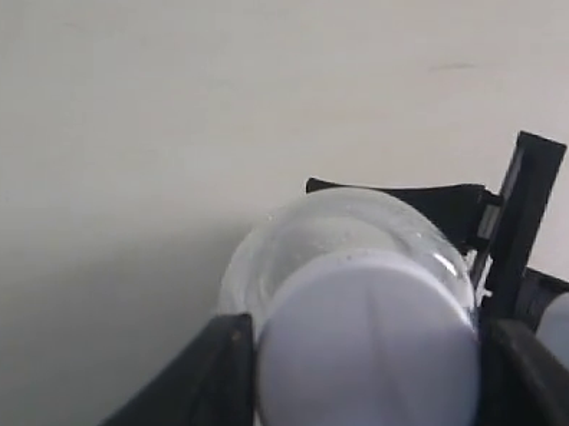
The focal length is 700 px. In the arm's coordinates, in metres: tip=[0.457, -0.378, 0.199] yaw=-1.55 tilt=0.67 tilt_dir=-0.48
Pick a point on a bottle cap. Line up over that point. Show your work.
Bottle cap: at (367, 373)
Going straight down, the gripper lands at: (195, 352)
Offset right in the picture ≈ -0.008 m (measured parallel to the ground, though from here the point appears right of the landing spot)
Offset up in the picture ≈ 0.001 m
Picture right, in the arm's axes = (cos(yaw), sin(yaw)) = (cos(-1.55), sin(-1.55)) = (0.021, -1.000)
Picture up, in the arm's axes = (-sin(yaw), cos(yaw)) = (1.000, 0.021)
Move = offset right × picture right + offset up × picture up = -0.008 × (0.021, -1.000) + 0.001 × (1.000, 0.021) = (0.001, 0.008) m
Goal = tip + move = (0.457, -0.378) + (0.001, 0.008) = (0.458, -0.370) m
Distance to move = √(0.001² + 0.008²) = 0.008 m
Lined up to begin with (within 0.02 m)? 0.008 < 0.02, so yes
